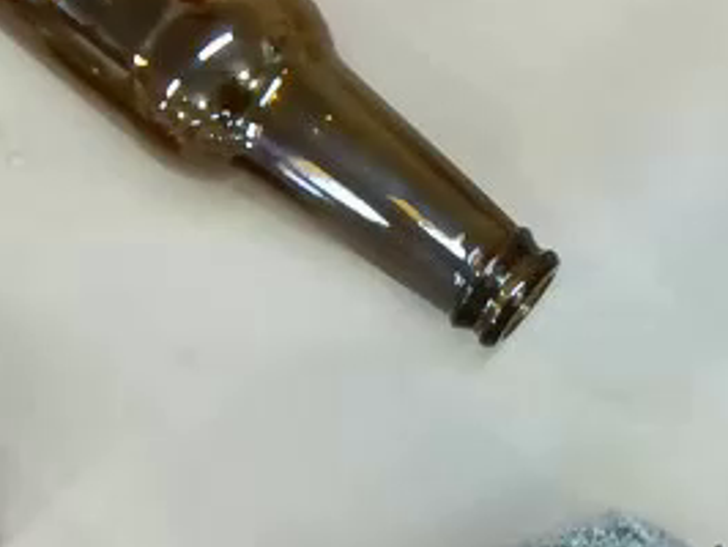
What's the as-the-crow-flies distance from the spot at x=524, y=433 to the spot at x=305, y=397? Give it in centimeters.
~5.5 centimeters
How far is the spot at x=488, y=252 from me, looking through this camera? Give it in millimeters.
~207 millimeters
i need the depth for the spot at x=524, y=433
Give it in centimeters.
~23.6 centimeters
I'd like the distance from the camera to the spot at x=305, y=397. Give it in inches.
~9.7 inches
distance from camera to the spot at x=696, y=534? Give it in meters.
~0.225 meters
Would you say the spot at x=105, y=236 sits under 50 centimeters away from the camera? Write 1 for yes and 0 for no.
1
